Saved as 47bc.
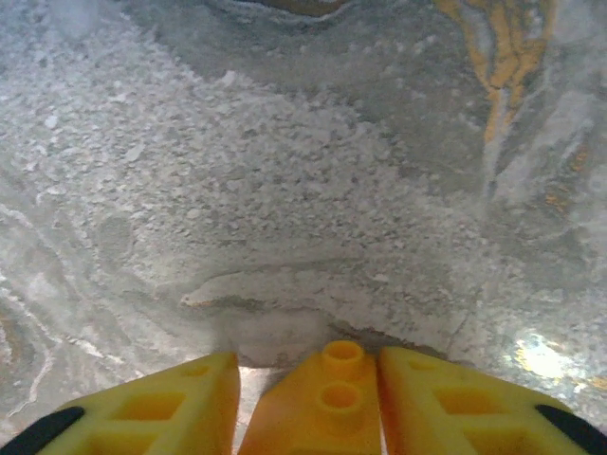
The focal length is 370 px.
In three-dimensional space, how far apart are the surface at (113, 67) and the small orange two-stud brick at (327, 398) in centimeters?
8.9
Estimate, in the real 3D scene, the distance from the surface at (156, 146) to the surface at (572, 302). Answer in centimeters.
10.4
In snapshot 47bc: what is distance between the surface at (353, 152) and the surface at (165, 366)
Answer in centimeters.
7.8
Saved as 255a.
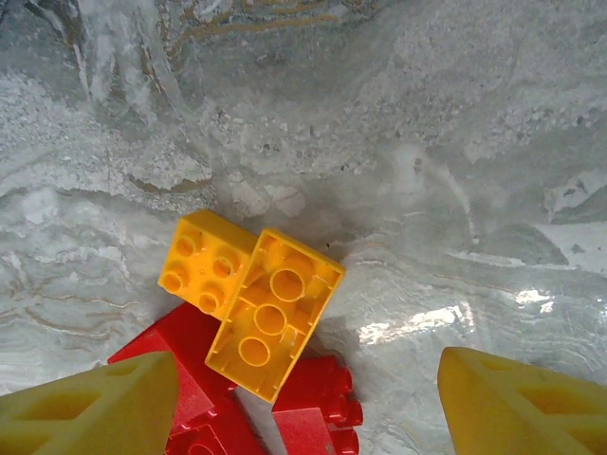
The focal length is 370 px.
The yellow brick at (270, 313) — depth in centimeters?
13.9
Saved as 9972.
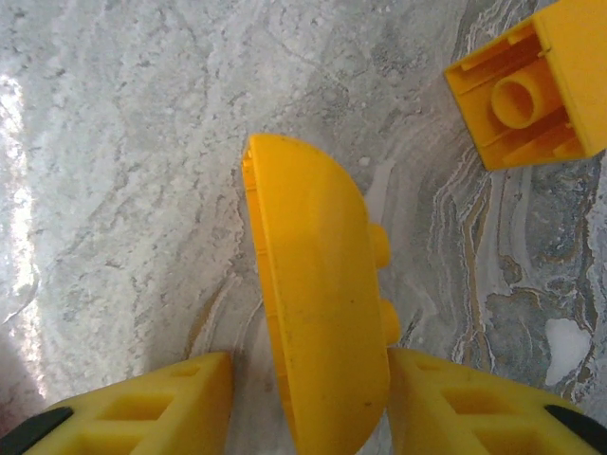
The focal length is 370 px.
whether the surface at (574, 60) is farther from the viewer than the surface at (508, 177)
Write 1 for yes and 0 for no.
0
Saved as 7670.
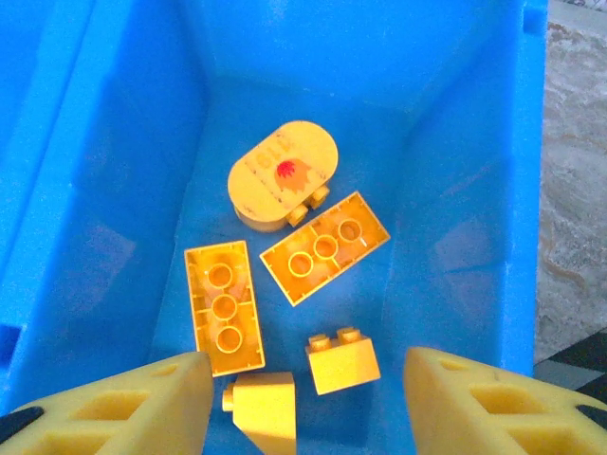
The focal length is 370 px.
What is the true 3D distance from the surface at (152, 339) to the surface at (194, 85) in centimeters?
14.0
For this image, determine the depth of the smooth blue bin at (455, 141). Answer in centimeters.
16.3
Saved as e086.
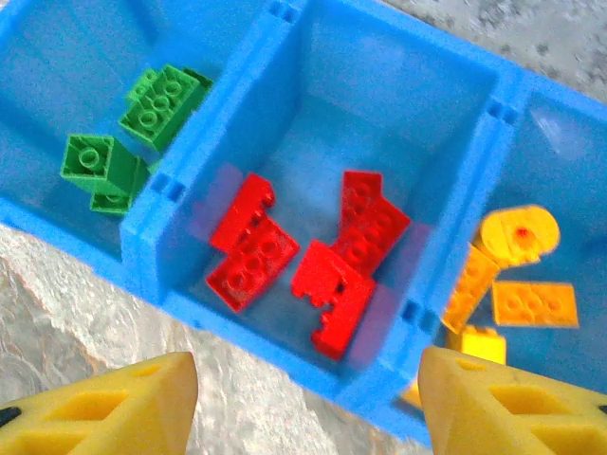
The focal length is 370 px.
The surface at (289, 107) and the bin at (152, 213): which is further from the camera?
surface at (289, 107)
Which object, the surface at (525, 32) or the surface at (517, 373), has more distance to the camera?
surface at (525, 32)
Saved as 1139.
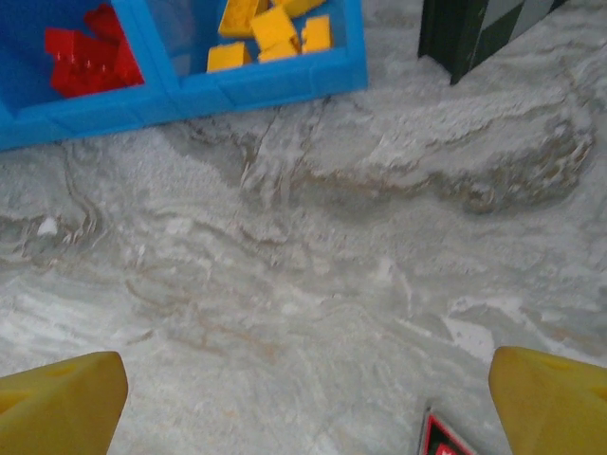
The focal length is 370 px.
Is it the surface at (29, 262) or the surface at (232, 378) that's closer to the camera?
surface at (232, 378)
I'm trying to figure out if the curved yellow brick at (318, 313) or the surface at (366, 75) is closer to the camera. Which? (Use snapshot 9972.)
curved yellow brick at (318, 313)
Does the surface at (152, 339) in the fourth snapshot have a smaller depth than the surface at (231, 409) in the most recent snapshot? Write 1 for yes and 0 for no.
1
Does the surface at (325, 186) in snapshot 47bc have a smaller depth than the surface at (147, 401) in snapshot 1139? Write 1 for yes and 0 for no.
1
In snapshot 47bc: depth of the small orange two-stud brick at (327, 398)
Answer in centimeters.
7.6
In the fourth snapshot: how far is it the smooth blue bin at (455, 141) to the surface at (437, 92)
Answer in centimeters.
4.5
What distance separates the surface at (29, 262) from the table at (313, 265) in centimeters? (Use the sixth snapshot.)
25.8
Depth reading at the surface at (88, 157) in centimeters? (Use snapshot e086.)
25.9
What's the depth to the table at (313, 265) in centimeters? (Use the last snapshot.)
27.3
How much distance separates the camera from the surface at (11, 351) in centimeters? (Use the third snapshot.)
8.3
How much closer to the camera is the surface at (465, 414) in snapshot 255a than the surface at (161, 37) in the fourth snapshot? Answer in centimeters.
7.2
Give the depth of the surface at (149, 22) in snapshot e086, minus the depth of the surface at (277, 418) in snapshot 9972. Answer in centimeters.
23.0
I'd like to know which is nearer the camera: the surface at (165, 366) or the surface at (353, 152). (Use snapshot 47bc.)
surface at (353, 152)
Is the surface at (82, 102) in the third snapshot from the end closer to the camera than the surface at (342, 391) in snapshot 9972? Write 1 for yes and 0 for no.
0
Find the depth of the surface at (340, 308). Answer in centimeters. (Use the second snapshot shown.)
15.2
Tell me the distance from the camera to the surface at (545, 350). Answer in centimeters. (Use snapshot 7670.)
22.3
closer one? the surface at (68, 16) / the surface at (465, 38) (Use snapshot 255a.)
surface at (465, 38)
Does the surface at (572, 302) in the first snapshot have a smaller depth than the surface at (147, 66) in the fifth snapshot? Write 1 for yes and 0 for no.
1
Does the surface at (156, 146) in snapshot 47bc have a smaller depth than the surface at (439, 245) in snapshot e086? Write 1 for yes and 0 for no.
1
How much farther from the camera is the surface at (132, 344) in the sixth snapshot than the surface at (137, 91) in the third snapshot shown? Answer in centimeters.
19.7
